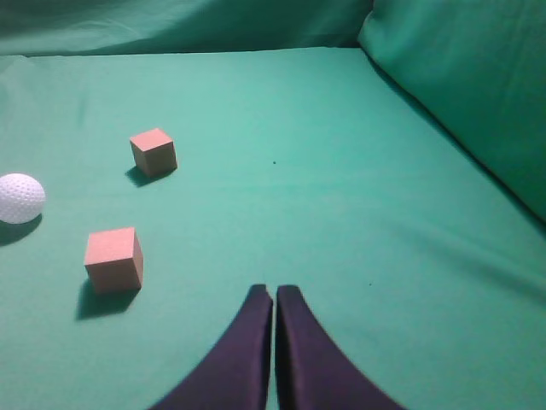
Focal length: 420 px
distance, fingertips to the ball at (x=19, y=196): 277 millimetres.
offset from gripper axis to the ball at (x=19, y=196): 187 millimetres left and 64 millimetres down.
